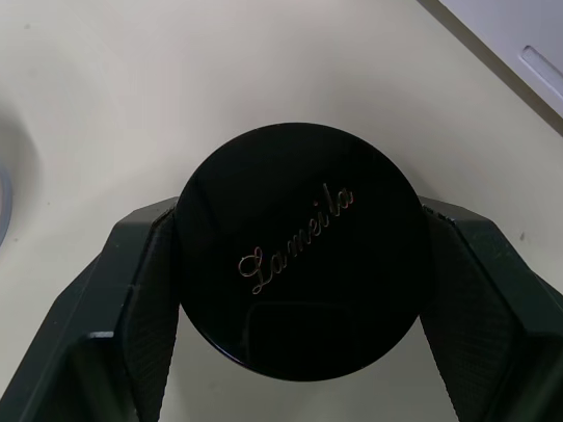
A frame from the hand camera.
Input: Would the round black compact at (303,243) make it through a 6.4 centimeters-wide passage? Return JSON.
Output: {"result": true}
